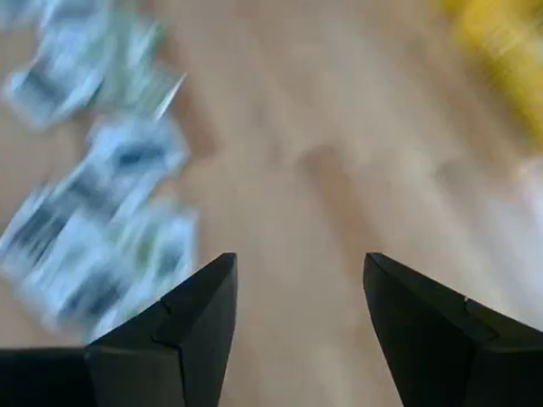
- Is the pointing axis of your fingers within 2 inches of the packets at <72, 215>? Write 1 for yes and 0 for no.
- 0
- The packets at <72, 215>: how far in front of the fingers, along the direction the hand points? Report lengths in inches. Tell me briefly.
- 4 inches in the pointing direction.
